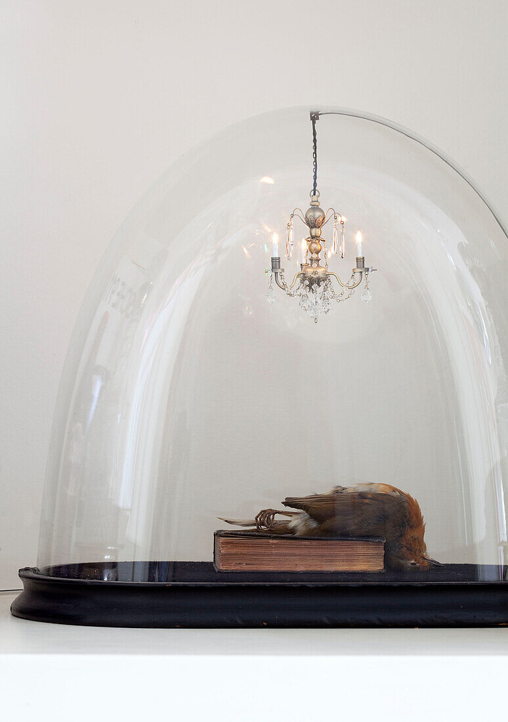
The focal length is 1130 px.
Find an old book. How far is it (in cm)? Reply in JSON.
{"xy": [296, 553], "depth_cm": 67.9}
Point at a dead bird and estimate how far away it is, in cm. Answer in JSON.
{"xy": [355, 520], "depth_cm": 70.0}
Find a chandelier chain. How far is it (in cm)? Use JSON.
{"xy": [314, 152], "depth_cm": 76.3}
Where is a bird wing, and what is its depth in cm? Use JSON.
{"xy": [356, 513], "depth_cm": 70.2}
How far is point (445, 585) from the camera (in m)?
0.662
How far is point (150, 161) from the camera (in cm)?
101.4
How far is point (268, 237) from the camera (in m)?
0.762
